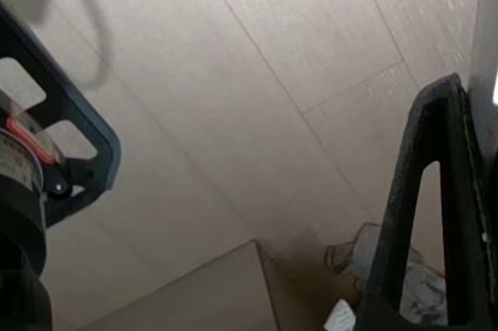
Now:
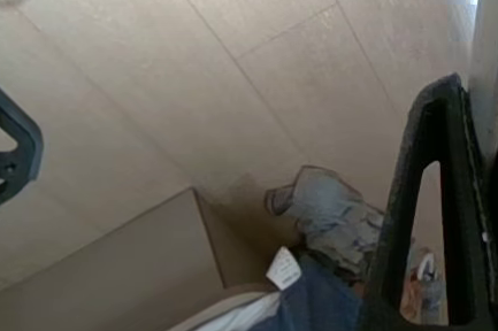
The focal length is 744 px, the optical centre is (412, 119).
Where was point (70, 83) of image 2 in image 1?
[145, 130]
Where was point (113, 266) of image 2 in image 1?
[174, 314]
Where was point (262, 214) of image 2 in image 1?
[322, 271]
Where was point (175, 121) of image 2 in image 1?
[241, 171]
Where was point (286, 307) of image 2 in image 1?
out of view
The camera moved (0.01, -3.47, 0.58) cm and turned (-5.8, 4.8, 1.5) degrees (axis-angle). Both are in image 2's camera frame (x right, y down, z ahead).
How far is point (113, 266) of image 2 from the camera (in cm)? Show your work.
Match in image 1: (174, 314)
Lens distortion: small
With the camera's turn undone = (174, 314) rotated by (5.8, -4.8, -1.5) degrees = (114, 247)
Parallax in y = 247 - 266 = -19 px
Pixels from centre = 247 - 119 = 128 px
Depth = (focal length × move down - pixels from centre × move ahead) / parallax = (744 × (-3.47) - 128 × 0.58) / (-19) = (-2581.68 - 74.24) / (-19) = -2655.92 / (-19) = 139.8 cm
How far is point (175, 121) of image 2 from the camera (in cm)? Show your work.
Match in image 1: (241, 171)
Lens distortion: small
With the camera's turn undone = (241, 171) rotated by (5.8, -4.8, -1.5) degrees = (175, 101)
Parallax in y = 101 - 121 = -20 px
Pixels from centre = 101 - 119 = -18 px
Depth = (focal length × move down - pixels from centre × move ahead) / parallax = (744 × (-3.47) - (-18) × 0.58) / (-20) = (-2581.68 - (-10.44)) / (-20) = -2571.24 / (-20) = 128.6 cm
